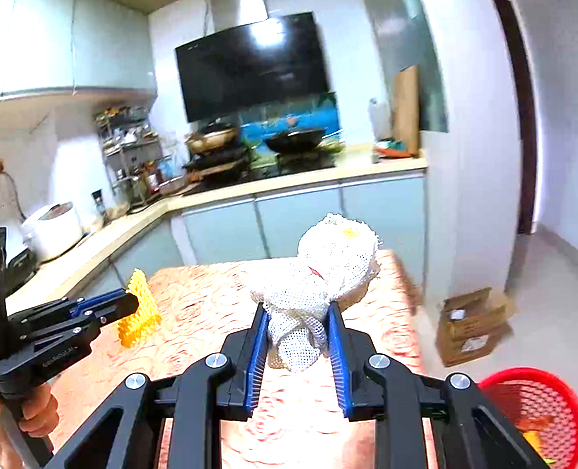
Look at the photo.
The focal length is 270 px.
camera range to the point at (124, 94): 44.8 in.
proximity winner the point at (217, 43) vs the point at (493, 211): The point at (493, 211).
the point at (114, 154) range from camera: 48.1 in.
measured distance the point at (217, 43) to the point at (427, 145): 49.5 in.
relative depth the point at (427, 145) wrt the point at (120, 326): 29.8 in.
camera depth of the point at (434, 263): 42.4 in.
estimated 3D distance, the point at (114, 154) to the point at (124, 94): 13.7 in.
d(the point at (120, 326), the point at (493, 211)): 43.0 in.
